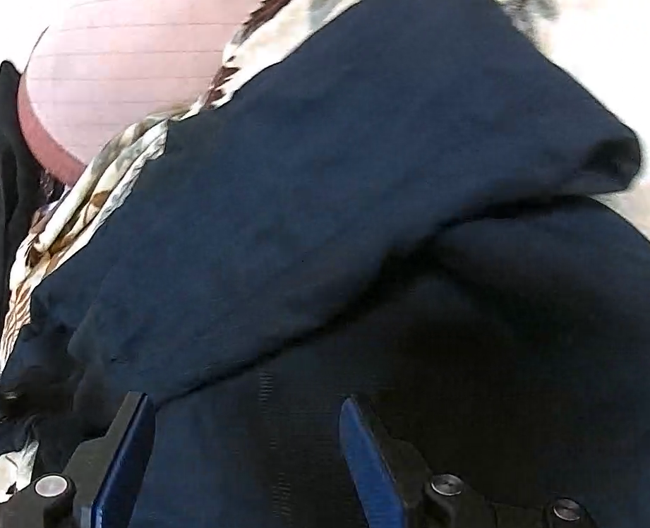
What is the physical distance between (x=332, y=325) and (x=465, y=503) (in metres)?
0.112

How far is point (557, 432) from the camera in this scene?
11.4 cm

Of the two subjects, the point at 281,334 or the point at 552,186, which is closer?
the point at 552,186

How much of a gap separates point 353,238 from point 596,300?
95 mm

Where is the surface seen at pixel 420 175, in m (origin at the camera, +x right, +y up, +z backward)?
(0.037, 0.034, -0.163)

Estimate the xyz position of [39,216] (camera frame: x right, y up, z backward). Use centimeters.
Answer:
(-38.3, 7.0, -49.3)

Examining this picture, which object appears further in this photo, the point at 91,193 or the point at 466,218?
the point at 91,193

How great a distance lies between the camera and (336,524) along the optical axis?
0.439 feet

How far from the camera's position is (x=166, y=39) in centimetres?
39.4

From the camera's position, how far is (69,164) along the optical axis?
1.566 ft

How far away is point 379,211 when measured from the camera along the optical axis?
16.8 cm

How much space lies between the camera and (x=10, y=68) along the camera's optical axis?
0.439m

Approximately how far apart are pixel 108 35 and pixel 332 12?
0.835 ft

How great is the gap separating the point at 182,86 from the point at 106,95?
3.71 inches

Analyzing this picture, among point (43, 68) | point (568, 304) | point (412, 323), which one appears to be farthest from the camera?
point (43, 68)

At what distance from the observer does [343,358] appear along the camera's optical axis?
0.169 metres

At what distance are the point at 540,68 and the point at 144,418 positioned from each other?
0.608 ft

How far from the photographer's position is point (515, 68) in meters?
0.150

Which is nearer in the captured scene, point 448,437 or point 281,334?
point 448,437

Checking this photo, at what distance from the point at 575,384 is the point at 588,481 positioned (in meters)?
0.031

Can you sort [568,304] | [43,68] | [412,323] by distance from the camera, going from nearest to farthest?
[568,304]
[412,323]
[43,68]

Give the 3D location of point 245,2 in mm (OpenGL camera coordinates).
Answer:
(-67, 263, -372)

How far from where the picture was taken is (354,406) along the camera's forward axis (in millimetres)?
111
